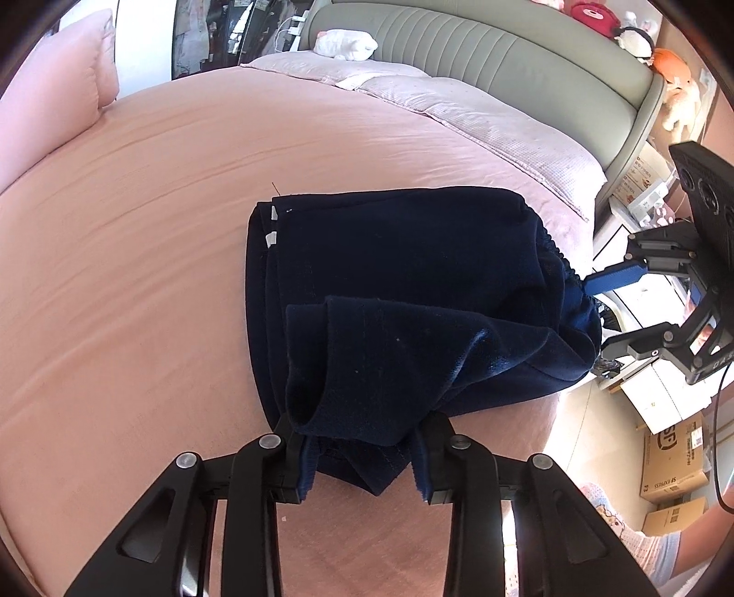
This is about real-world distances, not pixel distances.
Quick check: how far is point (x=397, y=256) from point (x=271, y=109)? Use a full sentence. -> A straight line from point (x=397, y=256) to point (x=271, y=109) would be 15.7 inches long.
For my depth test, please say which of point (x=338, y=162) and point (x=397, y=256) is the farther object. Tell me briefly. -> For point (x=338, y=162) versus point (x=397, y=256), the deeper object is point (x=338, y=162).
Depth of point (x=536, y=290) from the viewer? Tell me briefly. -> The camera is separated from point (x=536, y=290) by 5.7 inches.
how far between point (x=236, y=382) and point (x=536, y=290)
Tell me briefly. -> The 3D distance between point (x=236, y=382) and point (x=536, y=290) comes to 6.6 inches.
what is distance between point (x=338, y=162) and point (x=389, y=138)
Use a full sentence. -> A straight line from point (x=338, y=162) to point (x=389, y=138) would be 5.3 inches long.
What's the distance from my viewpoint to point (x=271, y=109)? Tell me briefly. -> The depth of point (x=271, y=109) is 14.3 inches.
